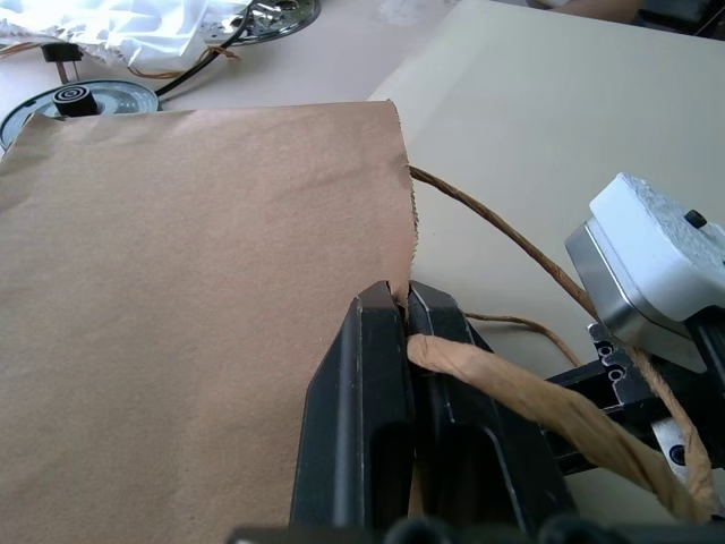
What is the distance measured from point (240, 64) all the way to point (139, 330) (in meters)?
0.39

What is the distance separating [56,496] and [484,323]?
19.3cm

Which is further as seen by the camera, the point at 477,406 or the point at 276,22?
the point at 276,22

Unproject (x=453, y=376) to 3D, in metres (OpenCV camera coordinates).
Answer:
(0.013, 0.015, 0.063)

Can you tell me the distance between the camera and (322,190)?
0.449 feet

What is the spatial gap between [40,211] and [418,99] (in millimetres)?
321

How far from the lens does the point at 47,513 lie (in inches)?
3.29

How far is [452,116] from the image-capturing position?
1.221 feet

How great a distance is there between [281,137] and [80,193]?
6.9 cm

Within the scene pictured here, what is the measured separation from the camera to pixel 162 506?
84mm

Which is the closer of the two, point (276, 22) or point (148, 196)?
point (148, 196)

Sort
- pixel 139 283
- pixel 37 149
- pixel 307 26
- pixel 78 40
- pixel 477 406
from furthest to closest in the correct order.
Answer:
pixel 307 26, pixel 78 40, pixel 37 149, pixel 139 283, pixel 477 406

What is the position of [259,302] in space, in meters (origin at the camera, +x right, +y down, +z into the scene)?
(-0.026, 0.008, 0.114)

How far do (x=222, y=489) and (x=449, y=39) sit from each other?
1.640 ft

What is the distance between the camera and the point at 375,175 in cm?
13.8

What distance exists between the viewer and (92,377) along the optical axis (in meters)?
0.10

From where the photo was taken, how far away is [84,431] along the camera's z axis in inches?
3.73

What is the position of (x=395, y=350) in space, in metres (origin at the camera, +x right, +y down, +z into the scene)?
(0.005, 0.012, 0.068)

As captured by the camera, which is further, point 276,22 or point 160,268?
point 276,22

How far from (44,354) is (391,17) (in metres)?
0.53

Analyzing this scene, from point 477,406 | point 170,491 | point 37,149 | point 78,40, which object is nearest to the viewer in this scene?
point 477,406

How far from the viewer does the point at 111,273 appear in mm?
125

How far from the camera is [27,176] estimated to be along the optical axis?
15.2 centimetres
